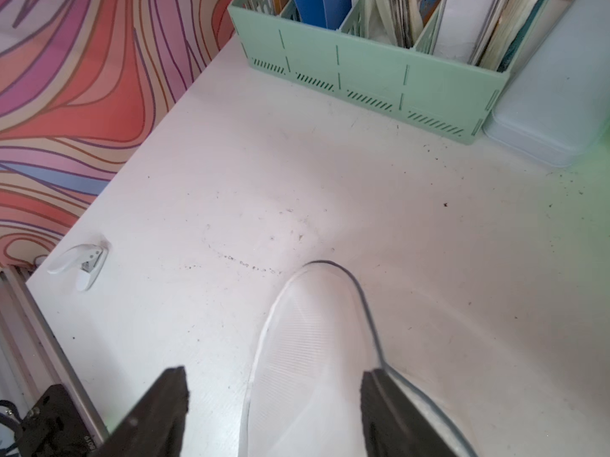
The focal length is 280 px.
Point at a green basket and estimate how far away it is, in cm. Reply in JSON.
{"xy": [439, 94], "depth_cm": 28.8}
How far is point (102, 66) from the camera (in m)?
0.398
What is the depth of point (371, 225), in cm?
31.3
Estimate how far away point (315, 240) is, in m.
0.324
